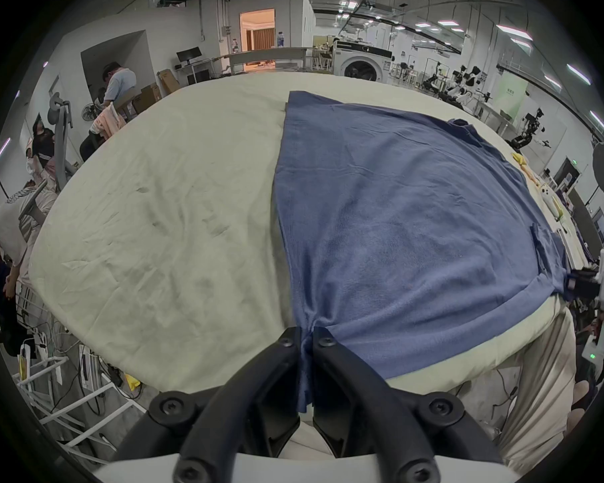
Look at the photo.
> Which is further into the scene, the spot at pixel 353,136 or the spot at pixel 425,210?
the spot at pixel 353,136
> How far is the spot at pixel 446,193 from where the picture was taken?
208 mm
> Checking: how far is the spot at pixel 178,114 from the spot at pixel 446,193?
608 mm
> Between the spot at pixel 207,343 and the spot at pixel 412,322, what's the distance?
180 mm
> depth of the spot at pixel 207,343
124 mm
